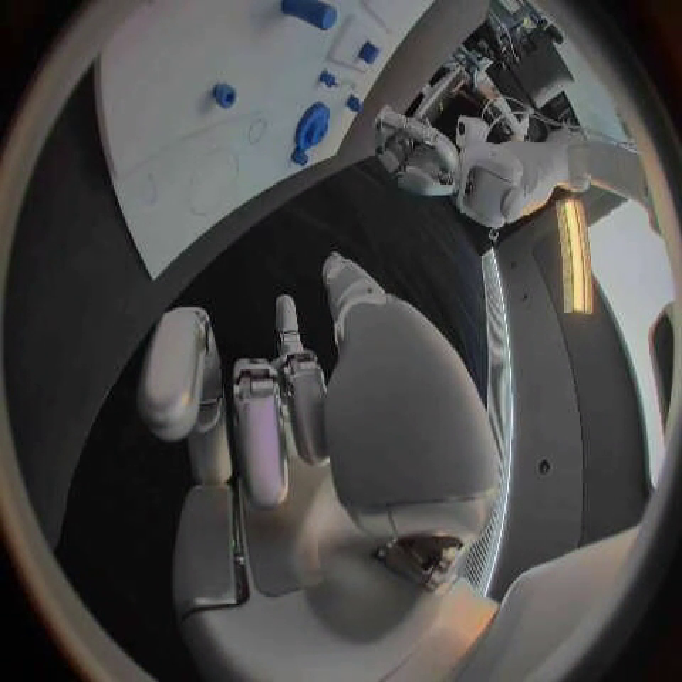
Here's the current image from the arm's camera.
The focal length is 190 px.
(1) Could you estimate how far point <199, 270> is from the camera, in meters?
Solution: It's 0.234 m away.
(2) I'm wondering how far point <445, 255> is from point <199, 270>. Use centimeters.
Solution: Straight line: 171.9 cm.
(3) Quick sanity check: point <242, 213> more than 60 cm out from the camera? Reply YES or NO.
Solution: NO.
